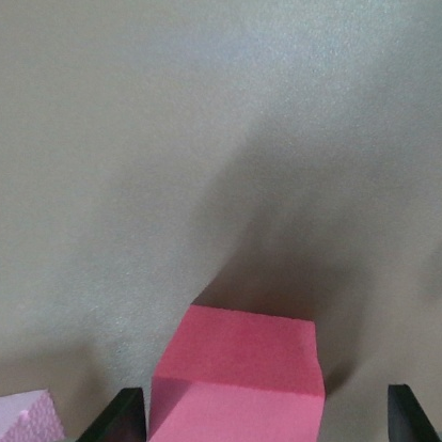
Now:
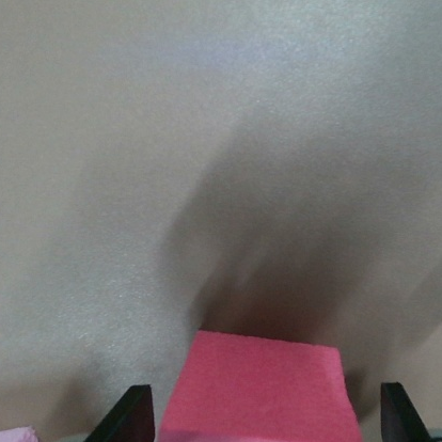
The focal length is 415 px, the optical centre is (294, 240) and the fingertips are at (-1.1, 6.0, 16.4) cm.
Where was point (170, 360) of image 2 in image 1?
[170, 331]
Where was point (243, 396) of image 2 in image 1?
[224, 355]
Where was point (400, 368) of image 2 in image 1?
[392, 353]
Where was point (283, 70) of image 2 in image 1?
[290, 71]
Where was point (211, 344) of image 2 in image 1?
[201, 315]
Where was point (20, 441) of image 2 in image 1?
[38, 402]
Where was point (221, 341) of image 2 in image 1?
[210, 313]
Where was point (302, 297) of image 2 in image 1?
[300, 283]
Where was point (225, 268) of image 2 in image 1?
[229, 256]
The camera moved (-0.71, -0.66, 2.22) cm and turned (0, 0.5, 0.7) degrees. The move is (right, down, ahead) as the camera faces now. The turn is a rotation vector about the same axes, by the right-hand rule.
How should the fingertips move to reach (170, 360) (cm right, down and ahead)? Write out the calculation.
Same point in image 1: (170, 331)
Lens distortion: small
With the camera's turn undone = (170, 331) rotated by (0, -0.5, -0.7) degrees = (167, 333)
Shift in y = 333 - 360 = -27 px
Pixels from centre = 333 - 240 = 93 px
Depth = (focal length * move down - pixels from centre * move ahead) / shift = (415 * (-0.66) - 93 * 2.22) / (-27) = (-273.9 - 206.46) / (-27) = -480.36 / (-27) = 17.8 cm
Right of the camera = (x - centre x) * depth / focal length = (170 - 294) * 17.8 / 415 = -5.3 cm
Down from the camera = (y - centre y) * depth / focal length = (360 - 240) * 17.8 / 415 = 5.1 cm
From the fingertips = (right, down, depth) - fingertips = (-5.3, 5.1, 17.8) - (-1.1, 6.0, 16.4) = (-4.2, -0.9, 1.4) cm
Is that point where the fingertips would close? no
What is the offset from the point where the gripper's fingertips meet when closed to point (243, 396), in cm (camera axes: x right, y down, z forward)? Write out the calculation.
Same point in image 1: (224, 355)
Lens distortion: small
With the camera's turn undone = (224, 355) rotated by (0, -0.5, -0.7) degrees = (222, 356)
Shift in y = 356 - 396 = -40 px
Pixels from centre = 356 - 240 = 116 px
Depth = (focal length * move down - pixels from centre * move ahead) / shift = (415 * (-0.66) - 116 * 2.22) / (-40) = (-273.9 - 257.52) / (-40) = -531.42 / (-40) = 13.3 cm
Right of the camera = (x - centre x) * depth / focal length = (243 - 294) * 13.3 / 415 = -1.6 cm
Down from the camera = (y - centre y) * depth / focal length = (396 - 240) * 13.3 / 415 = 5.0 cm
From the fingertips = (right, down, depth) - fingertips = (-1.6, 5.0, 13.3) - (-1.1, 6.0, 16.4) = (-0.5, -1.0, -3.1) cm
Is that point where the fingertips would close? maybe
